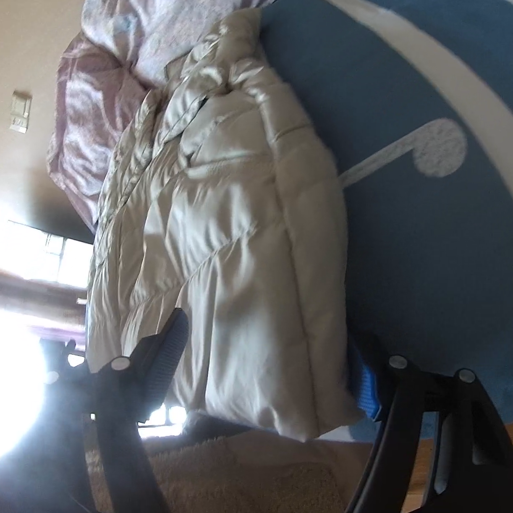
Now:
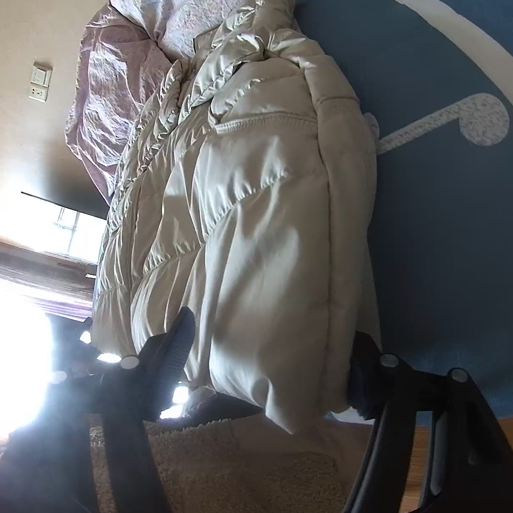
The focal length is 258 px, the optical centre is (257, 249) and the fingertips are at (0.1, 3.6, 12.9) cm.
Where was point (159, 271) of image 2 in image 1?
[145, 307]
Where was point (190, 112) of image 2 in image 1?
[162, 147]
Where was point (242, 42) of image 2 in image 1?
[205, 77]
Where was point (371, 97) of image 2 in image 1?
[333, 127]
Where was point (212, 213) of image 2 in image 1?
[193, 257]
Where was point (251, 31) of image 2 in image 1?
[214, 64]
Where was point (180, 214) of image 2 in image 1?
[160, 252]
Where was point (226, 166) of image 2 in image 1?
[200, 216]
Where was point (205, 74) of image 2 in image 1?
[173, 109]
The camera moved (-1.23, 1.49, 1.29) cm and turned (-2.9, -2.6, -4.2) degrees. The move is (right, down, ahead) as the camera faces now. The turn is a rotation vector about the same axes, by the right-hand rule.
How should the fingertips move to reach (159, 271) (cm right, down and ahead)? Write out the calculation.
In image 1: (145, 307)
Lens distortion: too large to triangulate
Depth ≈ 20.9 cm
Right of the camera ≈ -8.5 cm
Down from the camera ≈ 1.9 cm
From the fingertips = (right, down, depth) - fingertips = (-8.5, 1.9, 20.9) - (0.1, 3.6, 12.9) = (-8.6, -1.7, 8.0) cm
Between the fingers? no
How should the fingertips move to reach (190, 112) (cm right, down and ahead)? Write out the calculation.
In image 1: (162, 147)
Lens distortion: too large to triangulate
Depth ≈ 26.0 cm
Right of the camera ≈ -7.8 cm
Down from the camera ≈ -15.9 cm
From the fingertips = (right, down, depth) - fingertips = (-7.8, -15.9, 26.0) - (0.1, 3.6, 12.9) = (-7.9, -19.5, 13.1) cm
Between the fingers? no
